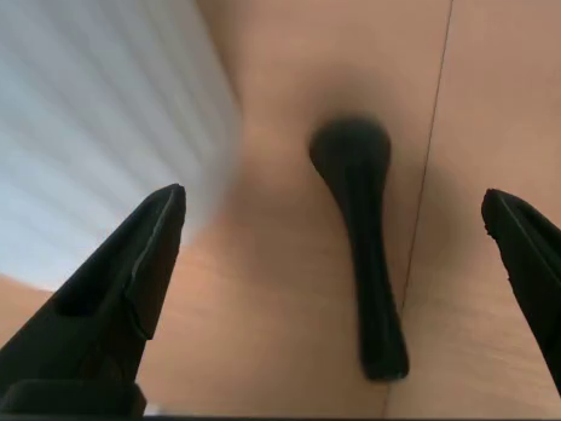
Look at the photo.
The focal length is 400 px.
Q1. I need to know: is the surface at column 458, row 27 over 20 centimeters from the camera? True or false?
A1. True

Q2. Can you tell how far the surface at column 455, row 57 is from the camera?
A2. 27.3 centimeters

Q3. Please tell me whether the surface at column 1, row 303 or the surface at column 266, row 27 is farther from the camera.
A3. The surface at column 266, row 27

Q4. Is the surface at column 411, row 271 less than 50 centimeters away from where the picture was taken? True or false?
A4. True

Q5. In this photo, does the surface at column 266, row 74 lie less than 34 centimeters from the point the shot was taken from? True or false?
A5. True

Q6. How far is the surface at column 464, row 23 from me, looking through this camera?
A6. 28.5 centimeters

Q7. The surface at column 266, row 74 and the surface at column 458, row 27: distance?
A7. 14.9 centimeters

